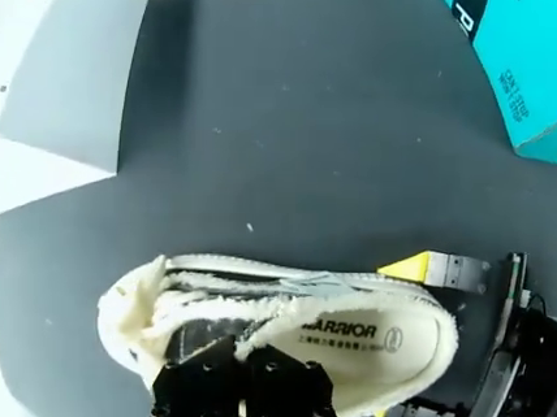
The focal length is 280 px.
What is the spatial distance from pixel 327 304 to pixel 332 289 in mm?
18

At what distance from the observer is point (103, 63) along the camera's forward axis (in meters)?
0.213

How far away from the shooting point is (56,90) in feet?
0.510

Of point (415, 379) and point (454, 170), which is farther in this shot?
point (454, 170)

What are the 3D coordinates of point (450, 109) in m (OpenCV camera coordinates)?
(0.154, -0.091, 0.197)

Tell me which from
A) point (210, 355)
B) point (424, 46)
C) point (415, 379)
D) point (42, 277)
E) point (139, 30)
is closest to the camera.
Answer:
point (210, 355)

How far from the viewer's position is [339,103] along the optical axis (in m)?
0.214

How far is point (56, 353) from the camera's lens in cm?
22.6

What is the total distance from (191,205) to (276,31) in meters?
0.192

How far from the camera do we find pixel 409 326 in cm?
15.3

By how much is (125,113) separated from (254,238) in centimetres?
19.7

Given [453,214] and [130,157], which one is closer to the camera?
[453,214]

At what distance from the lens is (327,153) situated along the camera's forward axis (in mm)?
210

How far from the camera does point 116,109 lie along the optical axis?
0.239 m

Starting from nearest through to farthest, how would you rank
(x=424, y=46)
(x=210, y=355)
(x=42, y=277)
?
(x=210, y=355) < (x=424, y=46) < (x=42, y=277)

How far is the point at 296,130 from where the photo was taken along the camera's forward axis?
21.7 centimetres

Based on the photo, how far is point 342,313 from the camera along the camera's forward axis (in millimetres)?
161

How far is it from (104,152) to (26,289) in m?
0.245

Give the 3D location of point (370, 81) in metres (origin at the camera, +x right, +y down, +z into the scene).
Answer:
(0.082, -0.112, 0.213)

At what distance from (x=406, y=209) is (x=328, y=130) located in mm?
86

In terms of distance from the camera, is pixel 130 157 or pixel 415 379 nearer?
pixel 415 379

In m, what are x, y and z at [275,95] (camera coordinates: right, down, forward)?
(0.000, -0.098, 0.225)
